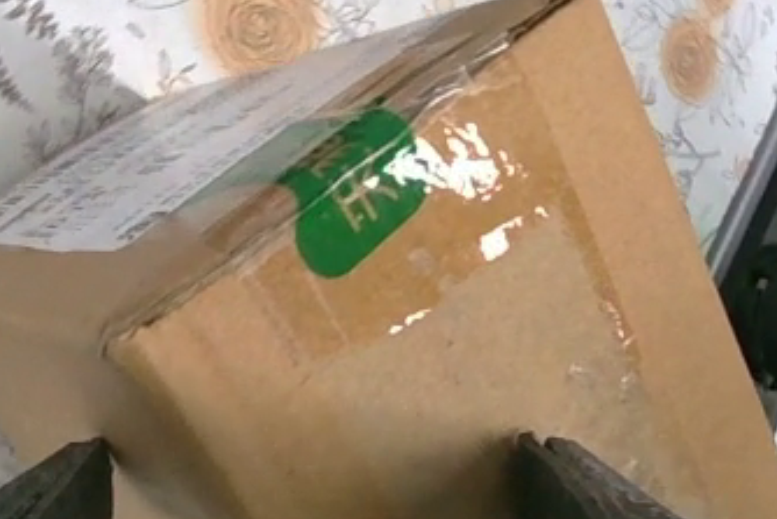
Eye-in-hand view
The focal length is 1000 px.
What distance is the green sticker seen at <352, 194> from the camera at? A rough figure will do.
roughly 13 cm
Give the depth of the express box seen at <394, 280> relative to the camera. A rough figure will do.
roughly 13 cm
